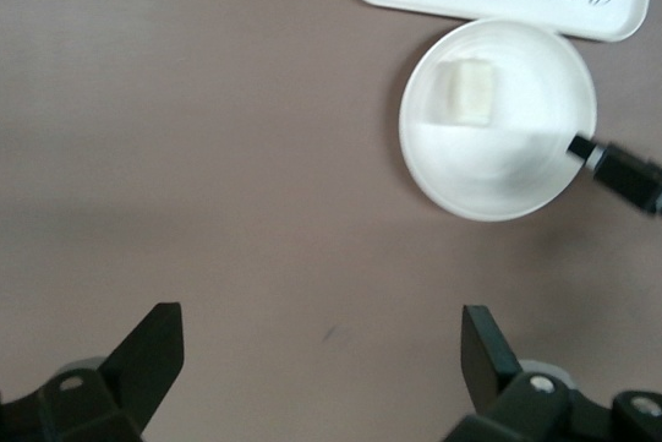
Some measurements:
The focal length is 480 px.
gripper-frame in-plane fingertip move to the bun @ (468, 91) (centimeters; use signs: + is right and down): +12, -10
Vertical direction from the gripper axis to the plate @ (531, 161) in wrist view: up
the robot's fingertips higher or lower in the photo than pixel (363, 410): higher
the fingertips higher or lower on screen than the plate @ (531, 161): lower
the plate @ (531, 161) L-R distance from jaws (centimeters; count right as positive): +20
